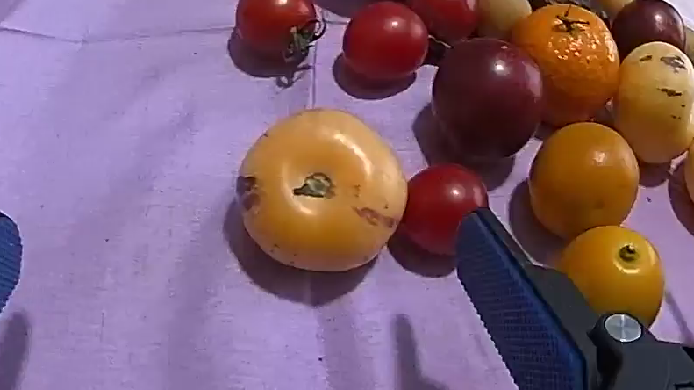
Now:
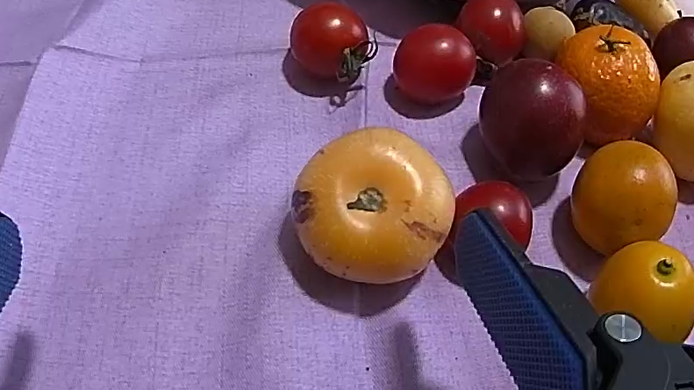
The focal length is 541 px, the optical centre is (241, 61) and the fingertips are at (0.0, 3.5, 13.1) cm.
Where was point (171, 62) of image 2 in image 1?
[114, 42]
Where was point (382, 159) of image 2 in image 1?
[330, 142]
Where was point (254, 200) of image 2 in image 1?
[198, 184]
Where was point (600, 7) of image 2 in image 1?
out of view
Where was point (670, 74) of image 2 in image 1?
[630, 55]
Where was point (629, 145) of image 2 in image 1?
[588, 127]
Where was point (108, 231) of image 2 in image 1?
[49, 219]
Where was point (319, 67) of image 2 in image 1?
[265, 46]
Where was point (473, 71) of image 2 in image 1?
[425, 50]
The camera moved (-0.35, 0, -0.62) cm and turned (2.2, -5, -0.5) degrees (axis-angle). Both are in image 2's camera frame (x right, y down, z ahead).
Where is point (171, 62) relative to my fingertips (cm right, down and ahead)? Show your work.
Same point in image 1: (114, 42)
Lens distortion: small
With the camera's turn undone = (114, 42) rotated by (-2.2, 5, 0.5) degrees = (163, 62)
Shift in x = 163 - 171 = -8 px, too small to triangulate
Estimated depth ~ 22.5 cm
Right of the camera = (x - centre x) * depth / focal length = (171 - 241) * 22.5 / 541 = -2.9 cm
Down from the camera = (y - centre y) * depth / focal length = (62 - 61) * 22.5 / 541 = 0.0 cm
Offset = (right, down, depth) - fingertips = (-2.9, 0.0, 22.5) - (0.0, 3.5, 13.1) = (-2.9, -3.5, 9.4) cm
Would the fingertips close on that exact spot? no
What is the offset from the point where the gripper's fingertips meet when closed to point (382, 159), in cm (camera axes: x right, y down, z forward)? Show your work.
Same point in image 1: (330, 142)
Lens distortion: small
With the camera's turn undone = (330, 142) rotated by (-2.2, 5, 0.5) degrees = (379, 166)
Shift in y = 166 - 159 = 7 px, too small to triangulate
Estimated depth ~ 14.0 cm
Right of the camera ~ 3.8 cm
Down from the camera ~ 2.6 cm
Offset = (right, down, depth) - fingertips = (3.8, 2.6, 14.0) - (0.0, 3.5, 13.1) = (3.8, -0.9, 0.9) cm
Would the fingertips close on that exact spot? maybe
